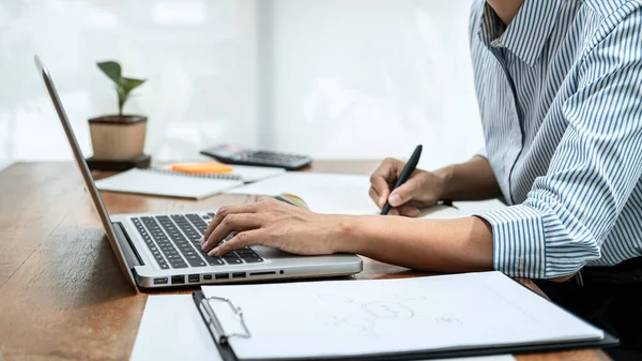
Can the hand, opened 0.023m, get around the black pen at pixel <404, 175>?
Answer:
yes
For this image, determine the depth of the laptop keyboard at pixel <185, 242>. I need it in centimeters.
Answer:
around 120.9cm
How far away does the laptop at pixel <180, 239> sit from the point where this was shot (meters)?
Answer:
around 1.223m
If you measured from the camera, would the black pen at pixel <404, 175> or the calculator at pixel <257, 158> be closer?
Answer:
the black pen
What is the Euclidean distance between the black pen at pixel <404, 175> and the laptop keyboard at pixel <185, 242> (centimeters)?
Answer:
around 35.2cm
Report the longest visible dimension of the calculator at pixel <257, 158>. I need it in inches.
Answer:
around 6.9in
